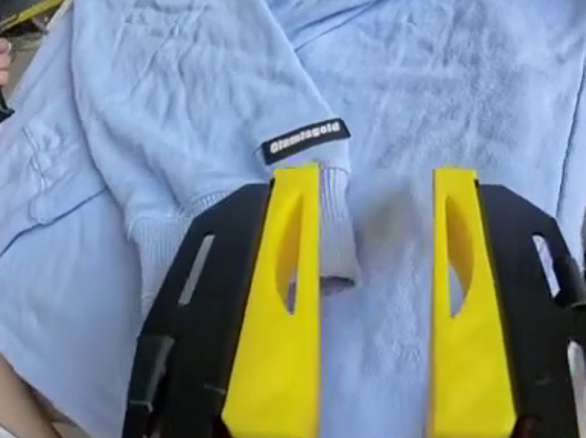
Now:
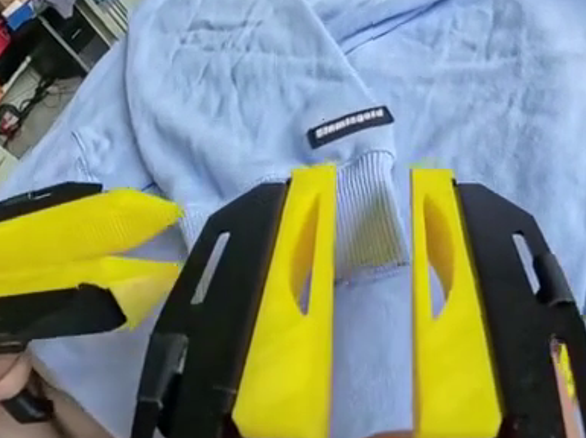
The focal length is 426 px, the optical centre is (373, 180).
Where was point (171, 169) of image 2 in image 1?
[127, 176]
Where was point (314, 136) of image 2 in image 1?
[268, 150]
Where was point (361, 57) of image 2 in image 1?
[313, 54]
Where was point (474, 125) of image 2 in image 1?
[427, 144]
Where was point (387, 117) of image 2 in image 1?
[342, 131]
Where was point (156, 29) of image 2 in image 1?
[101, 4]
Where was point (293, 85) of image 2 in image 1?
[242, 87]
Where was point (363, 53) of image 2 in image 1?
[315, 50]
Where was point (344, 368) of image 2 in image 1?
hidden
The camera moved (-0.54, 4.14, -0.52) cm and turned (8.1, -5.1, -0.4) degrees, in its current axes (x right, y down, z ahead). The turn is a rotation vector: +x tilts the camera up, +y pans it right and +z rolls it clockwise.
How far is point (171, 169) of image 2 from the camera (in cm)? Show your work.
Same point in image 1: (127, 176)
Lens distortion: too large to triangulate
Estimated depth ~ 27.2 cm
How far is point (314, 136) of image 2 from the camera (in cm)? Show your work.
Same point in image 1: (268, 150)
Lens distortion: small
With the camera's turn undone = (268, 150) rotated by (-8.1, 5.1, 0.4) degrees = (308, 210)
Disparity in y = 210 - 136 = 74 px
Pixels from centre = 210 - 180 = 30 px
Depth = (focal length * move down - pixels from centre * move ahead) / disparity = (426 * 4.14 - 30 * (-0.52)) / 74 = (1763.64 - (-15.6)) / 74 = 1779.24 / 74 = 24.0 cm
